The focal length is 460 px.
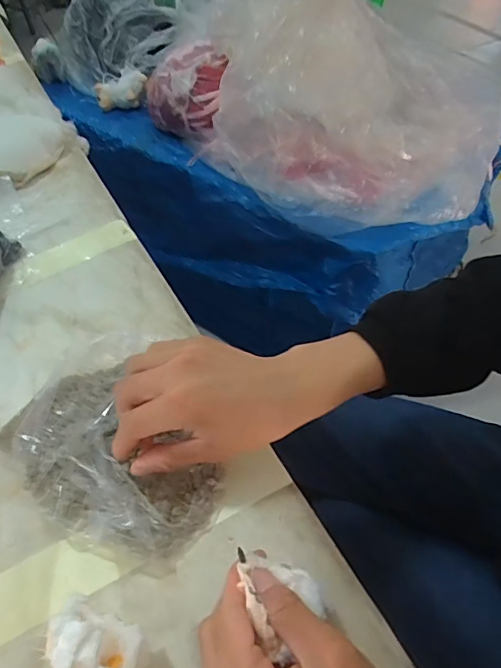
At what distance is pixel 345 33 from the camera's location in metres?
0.746

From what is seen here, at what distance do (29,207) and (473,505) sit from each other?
1.931 ft

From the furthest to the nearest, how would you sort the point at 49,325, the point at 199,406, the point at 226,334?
the point at 226,334 > the point at 49,325 > the point at 199,406

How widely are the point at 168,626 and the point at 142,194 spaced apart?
2.882 ft

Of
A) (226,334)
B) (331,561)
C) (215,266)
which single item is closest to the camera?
(331,561)

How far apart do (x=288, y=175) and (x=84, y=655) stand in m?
0.722

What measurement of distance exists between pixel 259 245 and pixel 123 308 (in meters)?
0.467

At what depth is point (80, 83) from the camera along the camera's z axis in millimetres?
1084

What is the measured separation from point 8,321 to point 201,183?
52.0 centimetres

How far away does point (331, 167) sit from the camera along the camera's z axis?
80.1 cm

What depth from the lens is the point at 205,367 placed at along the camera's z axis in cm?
30.7

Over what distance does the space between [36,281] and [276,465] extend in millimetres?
328

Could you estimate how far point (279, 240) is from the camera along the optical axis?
0.836 metres

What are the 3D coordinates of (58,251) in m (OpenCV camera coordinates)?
(-0.223, -0.096, 0.516)

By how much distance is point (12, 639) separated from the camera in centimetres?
30.8

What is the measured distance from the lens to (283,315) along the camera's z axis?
3.366ft

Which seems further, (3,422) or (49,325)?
(49,325)

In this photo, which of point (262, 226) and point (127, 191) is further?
point (127, 191)

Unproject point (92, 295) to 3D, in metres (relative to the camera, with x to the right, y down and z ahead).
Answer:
(-0.167, -0.041, 0.471)

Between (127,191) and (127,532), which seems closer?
(127,532)

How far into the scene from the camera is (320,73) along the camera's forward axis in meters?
0.733

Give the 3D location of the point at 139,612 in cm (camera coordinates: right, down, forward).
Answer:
(-7.4, 18.3, 31.3)

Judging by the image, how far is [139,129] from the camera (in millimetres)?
973
